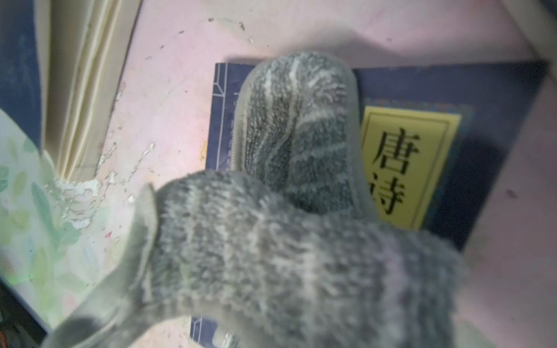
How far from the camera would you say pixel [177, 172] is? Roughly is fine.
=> ~14 centimeters.
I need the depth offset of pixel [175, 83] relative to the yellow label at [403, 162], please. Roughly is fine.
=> ~5 centimeters.
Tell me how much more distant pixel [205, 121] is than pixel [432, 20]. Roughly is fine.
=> ~4 centimeters.
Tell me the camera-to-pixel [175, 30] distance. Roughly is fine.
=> ~13 centimeters.
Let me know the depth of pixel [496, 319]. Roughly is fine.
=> ~10 centimeters.
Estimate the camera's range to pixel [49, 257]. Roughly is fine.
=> ~21 centimeters.
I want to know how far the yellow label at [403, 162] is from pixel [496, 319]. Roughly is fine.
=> ~9 centimeters.
